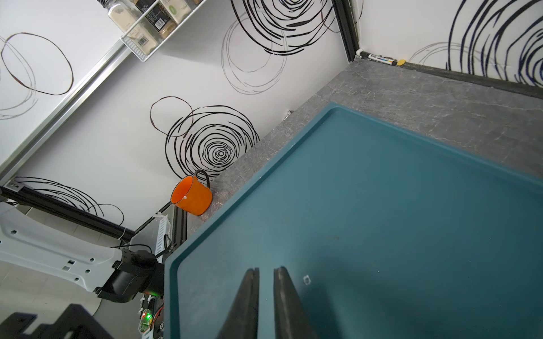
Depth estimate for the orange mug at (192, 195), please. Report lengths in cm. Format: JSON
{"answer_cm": 52.7}

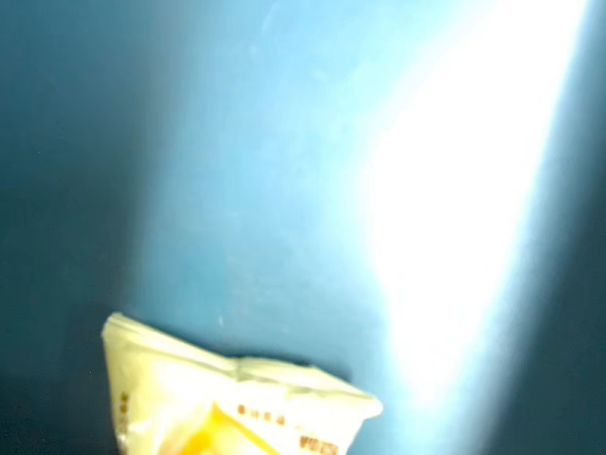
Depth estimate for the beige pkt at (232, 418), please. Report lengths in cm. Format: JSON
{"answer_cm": 7.0}

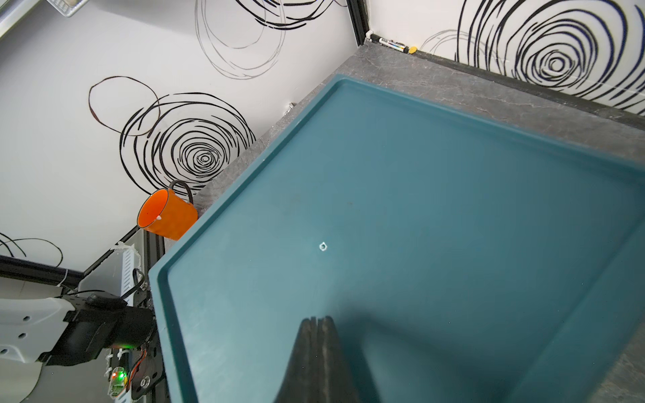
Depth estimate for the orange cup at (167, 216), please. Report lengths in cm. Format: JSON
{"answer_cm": 47.0}

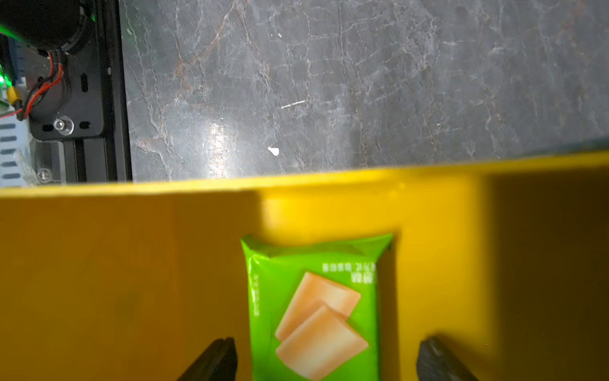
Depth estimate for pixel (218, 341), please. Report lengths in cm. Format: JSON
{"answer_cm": 8.9}

